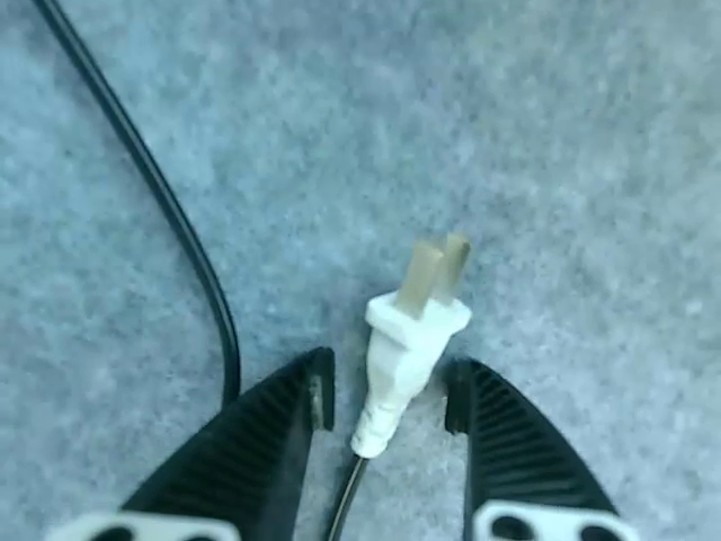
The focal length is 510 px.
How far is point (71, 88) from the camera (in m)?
0.098
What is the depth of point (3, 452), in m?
0.116
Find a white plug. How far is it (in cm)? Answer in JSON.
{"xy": [414, 320], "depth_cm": 10.0}
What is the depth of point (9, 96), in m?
0.098
